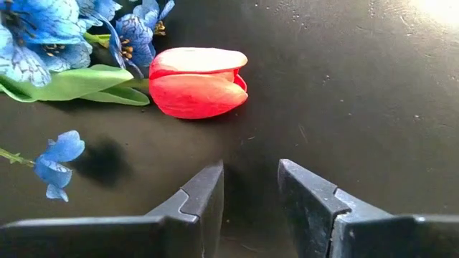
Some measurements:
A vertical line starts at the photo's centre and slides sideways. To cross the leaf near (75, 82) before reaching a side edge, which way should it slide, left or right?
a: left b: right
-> a: left
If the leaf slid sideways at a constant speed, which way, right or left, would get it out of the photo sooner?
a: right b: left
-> b: left
